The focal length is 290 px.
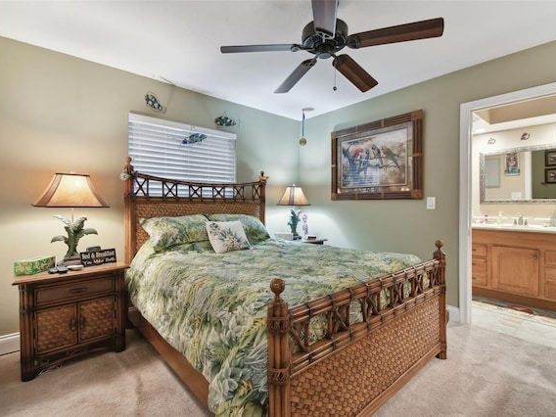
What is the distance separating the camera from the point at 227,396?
1.22 metres

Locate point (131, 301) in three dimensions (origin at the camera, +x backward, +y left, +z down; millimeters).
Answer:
(-2665, 1360, 869)

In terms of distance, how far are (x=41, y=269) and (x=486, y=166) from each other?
5.59 metres

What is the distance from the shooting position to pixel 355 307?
1597 mm

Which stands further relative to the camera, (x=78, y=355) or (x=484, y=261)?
(x=484, y=261)

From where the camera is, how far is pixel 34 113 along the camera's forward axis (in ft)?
8.47

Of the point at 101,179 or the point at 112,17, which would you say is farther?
the point at 101,179

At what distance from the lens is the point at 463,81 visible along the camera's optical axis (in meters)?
3.06

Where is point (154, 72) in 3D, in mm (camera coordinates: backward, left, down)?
(-3117, 1345, -1471)

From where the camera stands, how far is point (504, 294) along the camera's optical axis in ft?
12.3

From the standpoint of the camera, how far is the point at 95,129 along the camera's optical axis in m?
2.89

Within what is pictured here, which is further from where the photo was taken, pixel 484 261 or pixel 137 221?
pixel 484 261

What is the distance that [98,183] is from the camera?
2.90 metres

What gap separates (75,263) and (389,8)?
10.3 feet

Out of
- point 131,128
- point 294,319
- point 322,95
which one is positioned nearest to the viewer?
point 294,319

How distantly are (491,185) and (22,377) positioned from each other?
5.76 m

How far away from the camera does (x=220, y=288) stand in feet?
5.22

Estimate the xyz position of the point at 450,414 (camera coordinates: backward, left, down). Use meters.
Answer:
(-1.68, -1.01, 1.20)

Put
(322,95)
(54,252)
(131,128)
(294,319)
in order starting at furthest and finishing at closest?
(322,95)
(131,128)
(54,252)
(294,319)

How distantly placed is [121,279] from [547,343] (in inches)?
151

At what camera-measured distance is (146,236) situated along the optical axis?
9.72 feet

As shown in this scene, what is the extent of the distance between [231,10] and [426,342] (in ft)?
9.37

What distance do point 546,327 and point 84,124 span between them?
5095 millimetres
